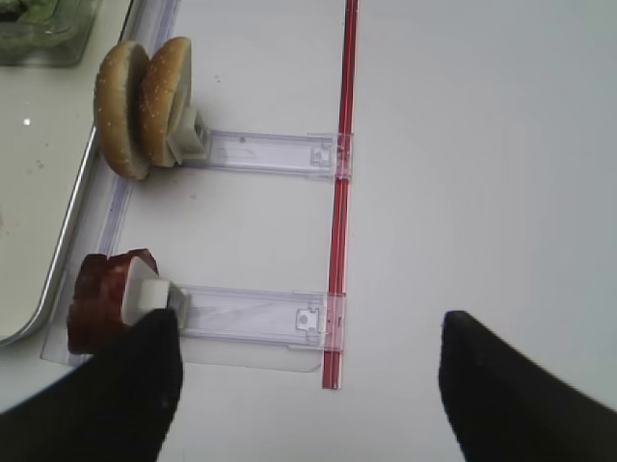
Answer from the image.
(1) Could you estimate how far the patties is from the fingertips of the gripper?
Solution: about 18.5 centimeters
